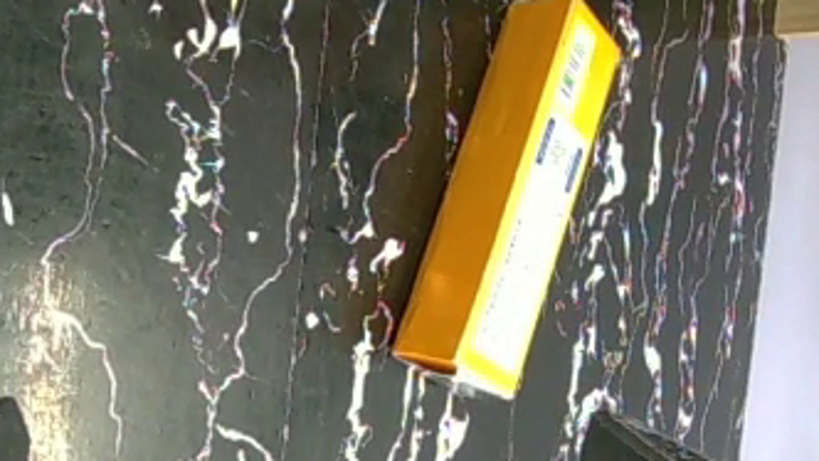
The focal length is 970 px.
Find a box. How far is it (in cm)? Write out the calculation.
Location: (484, 274)
Opposite edges: (455, 169), (570, 207)
Size in pixels = √((570 - 455)² + (207 - 169)²) = 121 px
Actual size ≈ 5.7 cm
Distance from the camera = focal length × actual size / size in pixels = 970 × 5.7 / 121 = 45.7 cm
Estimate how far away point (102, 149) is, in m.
0.320
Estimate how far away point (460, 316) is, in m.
0.416
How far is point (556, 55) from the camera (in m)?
0.440
